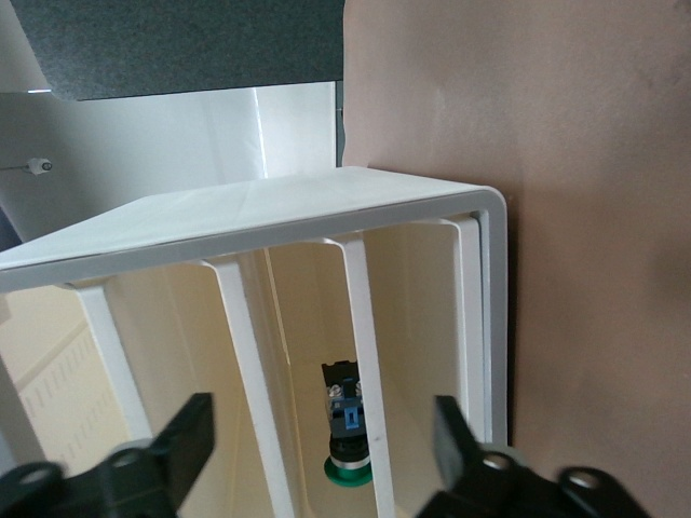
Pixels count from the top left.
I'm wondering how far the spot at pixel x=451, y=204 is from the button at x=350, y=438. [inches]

It comes to 6.7 inches.

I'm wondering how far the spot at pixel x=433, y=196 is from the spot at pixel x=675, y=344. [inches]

It comes to 4.8 inches.

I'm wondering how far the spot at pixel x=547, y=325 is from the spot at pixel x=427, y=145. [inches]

It comes to 7.3 inches.

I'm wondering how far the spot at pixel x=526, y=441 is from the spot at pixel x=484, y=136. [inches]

It comes to 7.5 inches.

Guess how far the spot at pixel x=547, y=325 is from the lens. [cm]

22.1 centimetres from the camera.

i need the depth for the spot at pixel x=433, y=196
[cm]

Maybe 22.2 centimetres.

